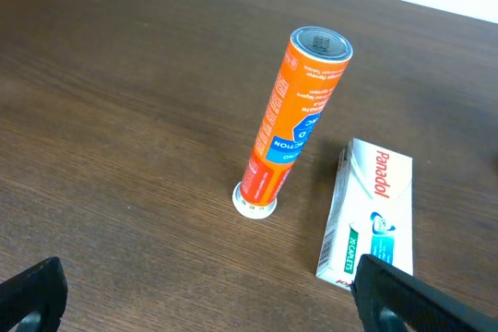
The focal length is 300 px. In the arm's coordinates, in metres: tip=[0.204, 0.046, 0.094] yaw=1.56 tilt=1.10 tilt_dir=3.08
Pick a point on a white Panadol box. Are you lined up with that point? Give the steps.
White Panadol box: at (369, 224)
Where the gripper would land if it went straight down: (192, 327)
Gap right in the image ≈ 0.118 m
Gap up in the image ≈ 0.061 m
Image right, in the arm's axes = (cos(yaw), sin(yaw)) = (cos(1.56), sin(1.56)) = (0.011, 1.000)
Image up, in the arm's axes = (-sin(yaw), cos(yaw)) = (-1.000, 0.011)
Move = gap right × image right + gap up × image up = 0.118 × (0.011, 1.000) + 0.061 × (-1.000, 0.011) = (-0.060, 0.119) m
Target = tip + move = (0.204, 0.046) + (-0.060, 0.119) = (0.144, 0.165) m
Length of the move = √((-0.060)² + 0.119²) = 0.133 m
Lined up (within 0.02 m)? 0.133 ≥ 0.02, so no
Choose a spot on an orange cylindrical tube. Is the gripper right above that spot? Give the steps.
Orange cylindrical tube: at (319, 51)
Where the gripper would land if it went straight down: (192, 327)
Gap right in the image ≈ 0.045 m
Gap up in the image ≈ 0.088 m
Image right, in the arm's axes = (cos(yaw), sin(yaw)) = (cos(1.56), sin(1.56)) = (0.011, 1.000)
Image up, in the arm's axes = (-sin(yaw), cos(yaw)) = (-1.000, 0.011)
Move = gap right × image right + gap up × image up = 0.045 × (0.011, 1.000) + 0.088 × (-1.000, 0.011) = (-0.088, 0.046) m
Target = tip + move = (0.204, 0.046) + (-0.088, 0.046) = (0.116, 0.092) m
Length of the move = √((-0.088)² + 0.046²) = 0.099 m
Lined up (within 0.02 m)? 0.099 ≥ 0.02, so no
